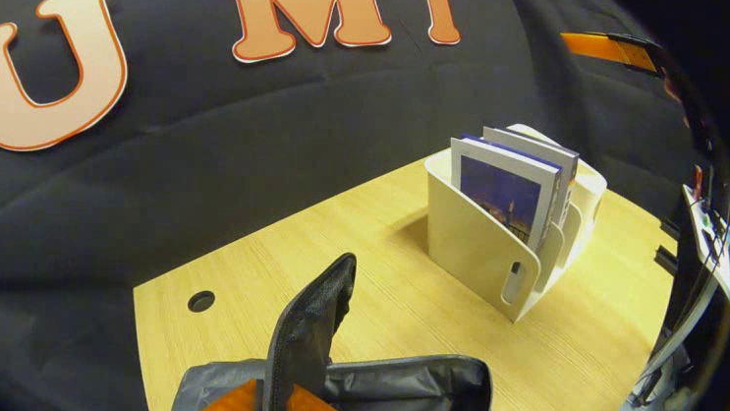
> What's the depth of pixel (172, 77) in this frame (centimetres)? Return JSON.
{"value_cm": 42.3}
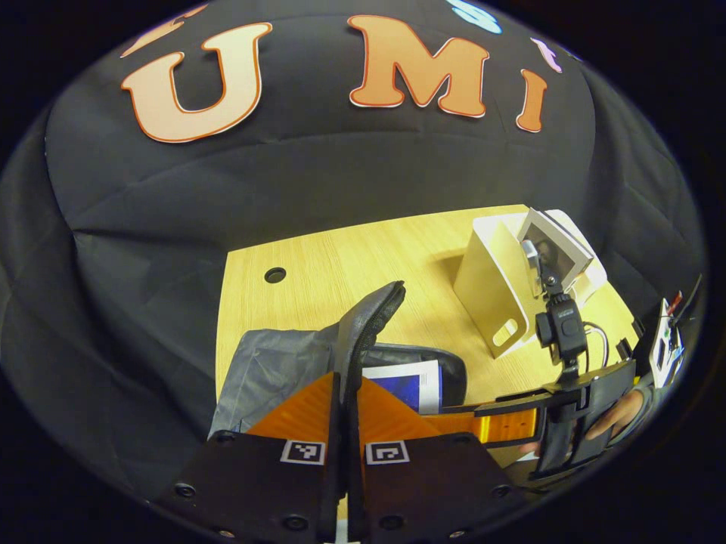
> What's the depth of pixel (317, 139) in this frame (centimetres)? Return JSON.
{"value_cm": 46.4}
